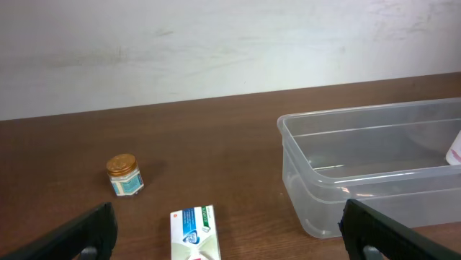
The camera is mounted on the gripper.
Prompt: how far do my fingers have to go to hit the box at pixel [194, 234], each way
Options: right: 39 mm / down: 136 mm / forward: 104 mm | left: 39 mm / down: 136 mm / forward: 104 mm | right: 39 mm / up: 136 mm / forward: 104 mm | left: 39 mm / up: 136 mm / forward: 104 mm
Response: left: 39 mm / down: 136 mm / forward: 104 mm

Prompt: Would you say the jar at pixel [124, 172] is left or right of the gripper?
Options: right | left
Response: left

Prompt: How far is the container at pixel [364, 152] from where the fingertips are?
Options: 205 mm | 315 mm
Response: 315 mm

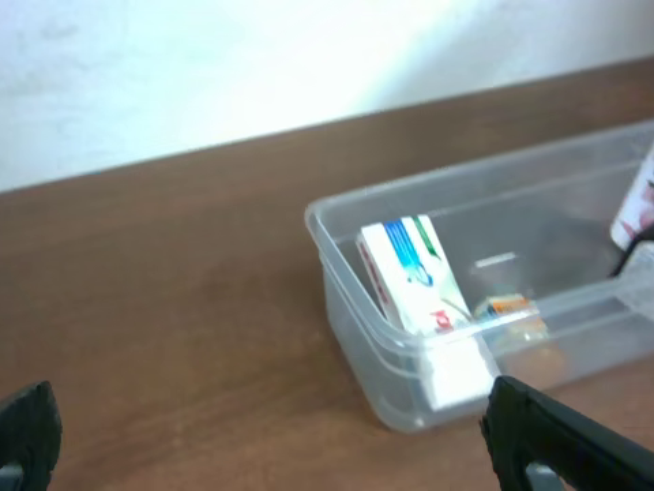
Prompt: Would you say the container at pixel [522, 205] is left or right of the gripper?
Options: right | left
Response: right

